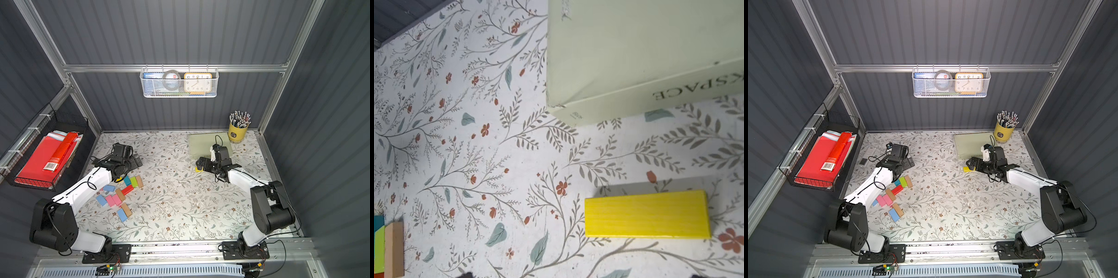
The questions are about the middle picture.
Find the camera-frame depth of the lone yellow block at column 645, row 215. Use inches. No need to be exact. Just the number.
6

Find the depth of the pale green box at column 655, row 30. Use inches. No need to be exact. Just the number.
6

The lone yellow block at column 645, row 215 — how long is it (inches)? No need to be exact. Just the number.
3

